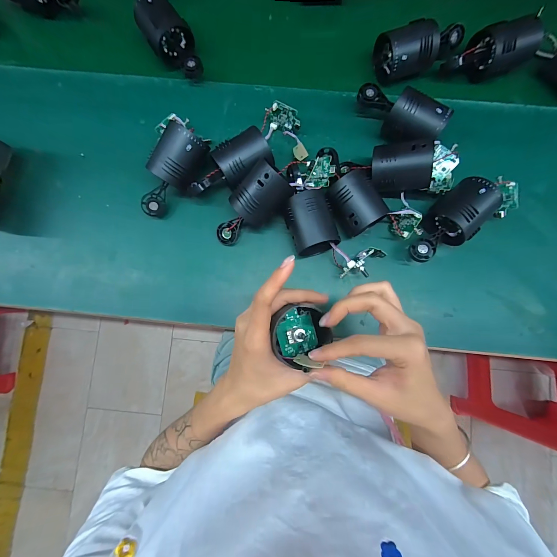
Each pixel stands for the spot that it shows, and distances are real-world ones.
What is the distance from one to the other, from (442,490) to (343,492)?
0.291 ft

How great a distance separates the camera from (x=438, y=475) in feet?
0.808

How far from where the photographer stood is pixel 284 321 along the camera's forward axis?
0.245 metres

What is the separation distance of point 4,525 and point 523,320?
5.883 feet

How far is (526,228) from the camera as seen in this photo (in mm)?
370

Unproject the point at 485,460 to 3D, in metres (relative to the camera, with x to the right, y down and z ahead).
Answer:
(0.818, 0.719, 1.068)

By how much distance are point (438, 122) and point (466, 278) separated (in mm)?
199

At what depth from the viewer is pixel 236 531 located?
0.198 metres

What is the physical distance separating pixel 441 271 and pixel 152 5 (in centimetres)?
52.6

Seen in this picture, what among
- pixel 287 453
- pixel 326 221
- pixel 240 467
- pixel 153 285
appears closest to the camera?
pixel 240 467

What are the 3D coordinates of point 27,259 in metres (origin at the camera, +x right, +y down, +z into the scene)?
(-0.342, -0.026, 0.367)

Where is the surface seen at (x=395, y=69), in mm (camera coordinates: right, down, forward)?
(158, -282, 364)

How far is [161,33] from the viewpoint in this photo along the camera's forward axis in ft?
1.182

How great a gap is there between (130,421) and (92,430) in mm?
147

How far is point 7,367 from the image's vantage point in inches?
43.11

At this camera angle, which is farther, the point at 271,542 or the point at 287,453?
the point at 287,453

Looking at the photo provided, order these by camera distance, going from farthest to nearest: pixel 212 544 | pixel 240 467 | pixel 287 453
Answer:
pixel 287 453 > pixel 240 467 > pixel 212 544

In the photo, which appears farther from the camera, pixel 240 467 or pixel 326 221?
pixel 326 221

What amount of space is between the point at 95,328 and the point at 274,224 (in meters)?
1.079

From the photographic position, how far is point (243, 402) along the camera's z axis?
0.823ft

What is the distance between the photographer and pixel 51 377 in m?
1.107

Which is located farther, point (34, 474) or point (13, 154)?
point (34, 474)

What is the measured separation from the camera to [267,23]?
0.462 meters
